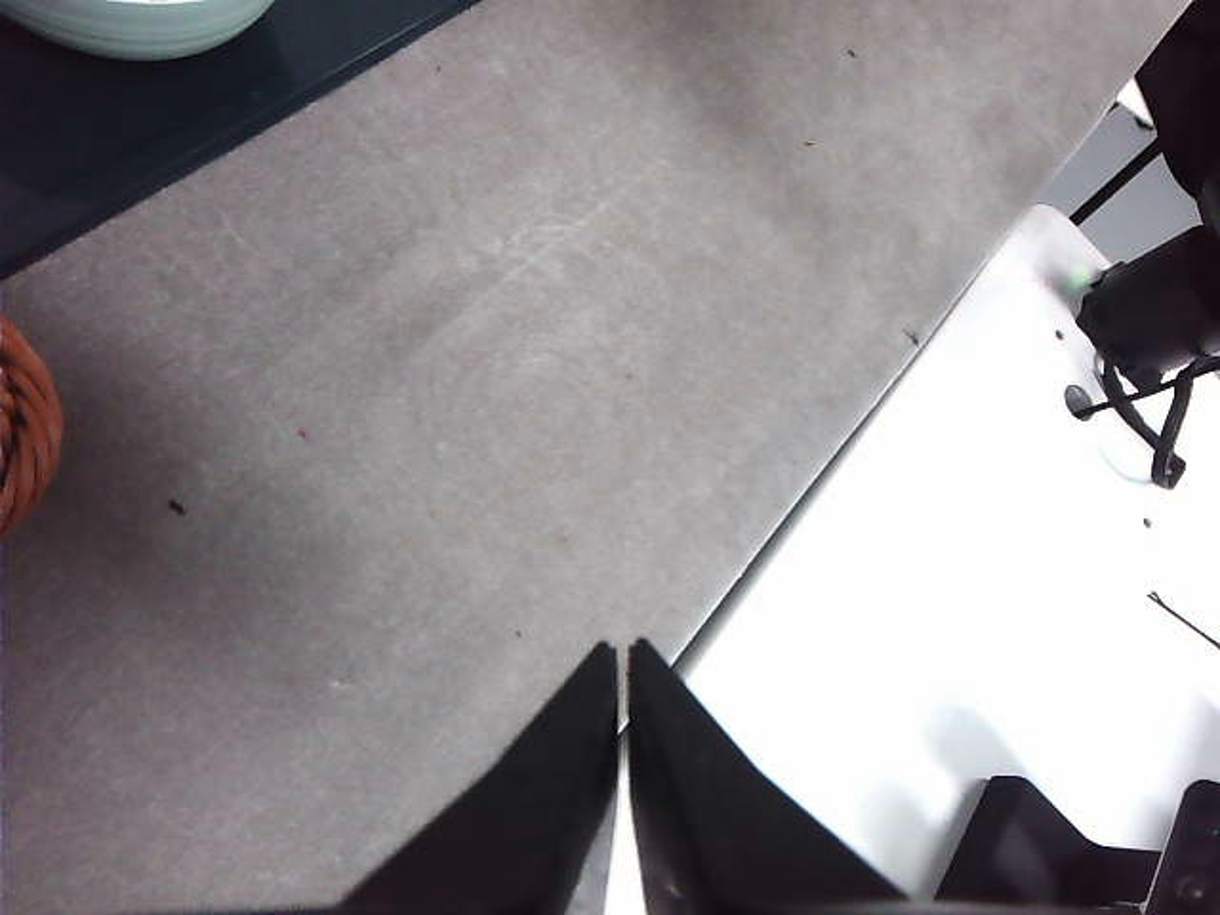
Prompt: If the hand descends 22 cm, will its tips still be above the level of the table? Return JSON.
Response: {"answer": false}

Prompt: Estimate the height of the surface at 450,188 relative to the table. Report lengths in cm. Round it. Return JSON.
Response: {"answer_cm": 0}

